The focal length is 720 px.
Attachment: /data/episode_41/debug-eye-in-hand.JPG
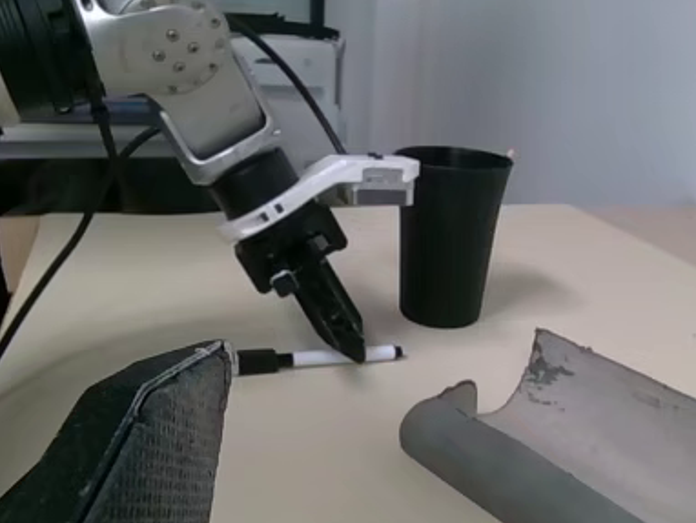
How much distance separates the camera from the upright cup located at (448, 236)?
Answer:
46.9 centimetres
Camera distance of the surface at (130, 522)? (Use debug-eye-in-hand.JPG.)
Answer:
6.7 centimetres
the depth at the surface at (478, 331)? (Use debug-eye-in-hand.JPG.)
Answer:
50.6 centimetres
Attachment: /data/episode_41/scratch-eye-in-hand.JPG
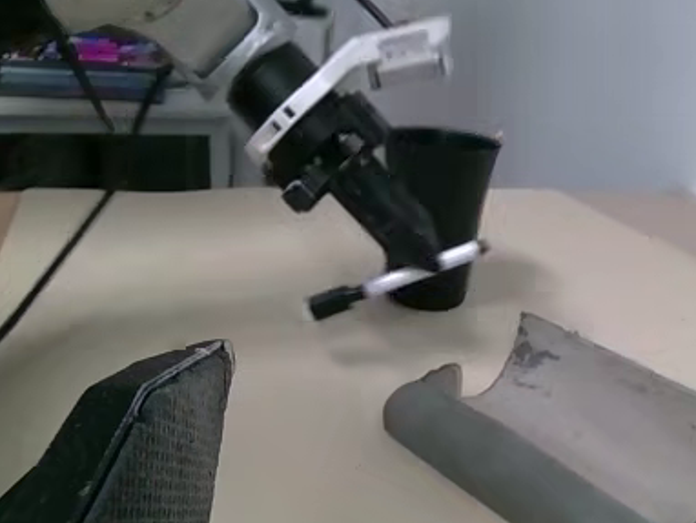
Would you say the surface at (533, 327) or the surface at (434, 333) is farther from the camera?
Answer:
the surface at (434, 333)
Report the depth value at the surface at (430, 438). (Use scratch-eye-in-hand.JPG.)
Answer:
32.1 centimetres
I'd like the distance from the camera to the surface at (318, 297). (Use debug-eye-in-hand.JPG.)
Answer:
42.7 centimetres
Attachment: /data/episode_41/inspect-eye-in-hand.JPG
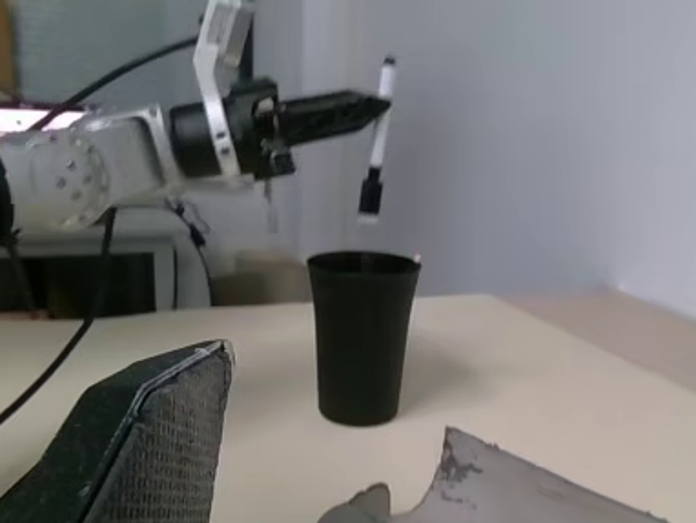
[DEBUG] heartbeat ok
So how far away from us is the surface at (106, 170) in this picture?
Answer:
45.7 centimetres
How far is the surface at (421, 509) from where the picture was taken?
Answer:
40.0 centimetres
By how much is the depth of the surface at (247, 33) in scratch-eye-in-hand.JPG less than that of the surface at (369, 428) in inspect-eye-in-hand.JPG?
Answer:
12.9 centimetres
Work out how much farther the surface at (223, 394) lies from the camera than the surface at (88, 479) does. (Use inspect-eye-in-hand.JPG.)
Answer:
3.5 centimetres
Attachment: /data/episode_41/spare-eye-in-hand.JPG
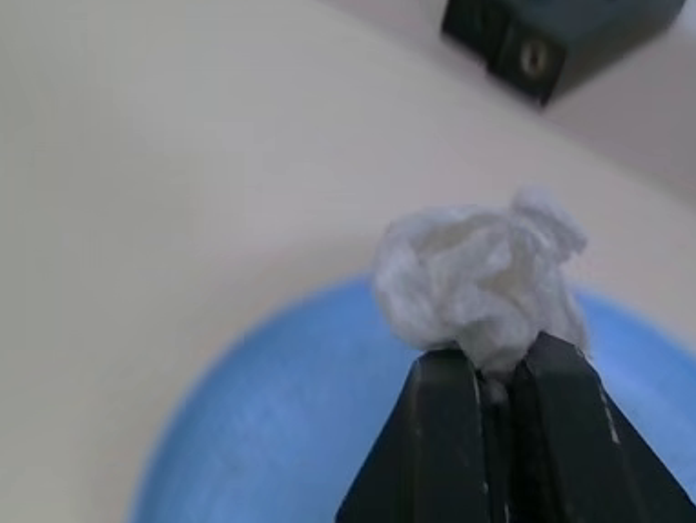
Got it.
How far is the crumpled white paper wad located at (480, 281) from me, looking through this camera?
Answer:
9.0 centimetres
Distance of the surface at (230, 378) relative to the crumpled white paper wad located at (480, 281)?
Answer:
14.1 centimetres
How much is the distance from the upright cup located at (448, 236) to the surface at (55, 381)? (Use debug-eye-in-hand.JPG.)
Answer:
25.4 centimetres
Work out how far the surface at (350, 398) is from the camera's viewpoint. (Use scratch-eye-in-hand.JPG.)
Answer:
39.3 centimetres
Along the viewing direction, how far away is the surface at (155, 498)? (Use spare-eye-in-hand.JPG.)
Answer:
18.7 centimetres
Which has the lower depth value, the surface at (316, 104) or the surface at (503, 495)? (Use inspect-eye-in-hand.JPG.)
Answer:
the surface at (503, 495)
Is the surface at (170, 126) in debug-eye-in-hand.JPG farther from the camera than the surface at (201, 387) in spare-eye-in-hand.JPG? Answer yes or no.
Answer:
yes
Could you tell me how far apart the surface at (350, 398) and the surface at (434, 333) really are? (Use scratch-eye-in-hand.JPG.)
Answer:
9.7 centimetres
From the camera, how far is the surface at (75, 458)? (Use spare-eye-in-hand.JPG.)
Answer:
21.7 centimetres
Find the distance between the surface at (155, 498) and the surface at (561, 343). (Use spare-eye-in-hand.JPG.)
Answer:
13.8 centimetres
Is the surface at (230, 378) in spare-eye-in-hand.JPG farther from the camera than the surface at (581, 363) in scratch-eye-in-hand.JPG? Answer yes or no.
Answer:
no
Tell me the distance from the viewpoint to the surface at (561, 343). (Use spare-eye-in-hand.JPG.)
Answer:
8.5 centimetres
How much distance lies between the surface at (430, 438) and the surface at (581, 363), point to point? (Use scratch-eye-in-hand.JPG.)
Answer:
10.9 centimetres
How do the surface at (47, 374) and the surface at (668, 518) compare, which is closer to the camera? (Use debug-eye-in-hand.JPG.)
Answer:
the surface at (668, 518)
